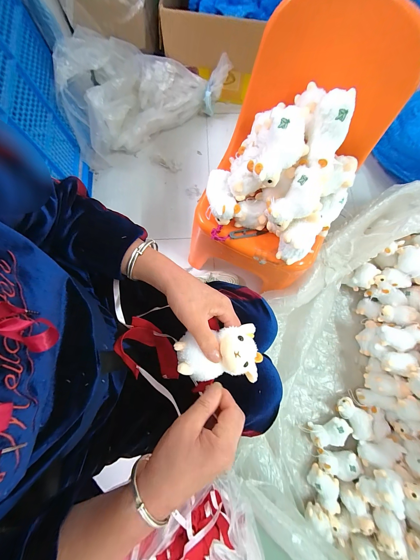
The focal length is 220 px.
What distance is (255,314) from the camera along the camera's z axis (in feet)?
1.197

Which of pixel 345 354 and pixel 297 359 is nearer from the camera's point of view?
pixel 297 359

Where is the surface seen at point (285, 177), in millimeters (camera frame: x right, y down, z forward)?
(148, -200, 428)

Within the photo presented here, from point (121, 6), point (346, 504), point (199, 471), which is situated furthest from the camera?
point (121, 6)

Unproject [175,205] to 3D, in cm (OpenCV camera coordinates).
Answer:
(-14.2, -31.2, 91.2)

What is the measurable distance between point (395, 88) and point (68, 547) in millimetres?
793

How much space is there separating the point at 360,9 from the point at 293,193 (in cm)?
27.4

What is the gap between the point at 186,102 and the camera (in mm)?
872

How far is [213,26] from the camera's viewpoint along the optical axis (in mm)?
718

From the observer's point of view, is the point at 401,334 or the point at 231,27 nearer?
the point at 401,334

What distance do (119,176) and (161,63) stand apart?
0.409 metres

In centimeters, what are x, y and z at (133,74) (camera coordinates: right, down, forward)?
(-25.9, -69.6, 74.0)

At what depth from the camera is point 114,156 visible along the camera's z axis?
2.936 ft

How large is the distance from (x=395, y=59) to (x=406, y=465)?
968mm

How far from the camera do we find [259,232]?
0.546m

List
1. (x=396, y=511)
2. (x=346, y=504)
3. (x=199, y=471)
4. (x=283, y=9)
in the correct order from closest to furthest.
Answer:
(x=199, y=471), (x=283, y=9), (x=396, y=511), (x=346, y=504)

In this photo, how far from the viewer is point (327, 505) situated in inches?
25.76

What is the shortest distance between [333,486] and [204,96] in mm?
1441

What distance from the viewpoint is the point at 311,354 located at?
0.784 meters

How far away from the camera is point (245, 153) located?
1.574 feet

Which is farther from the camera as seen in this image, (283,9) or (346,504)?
(346,504)

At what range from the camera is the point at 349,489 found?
64.8 centimetres

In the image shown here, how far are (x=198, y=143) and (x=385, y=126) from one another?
0.685 m
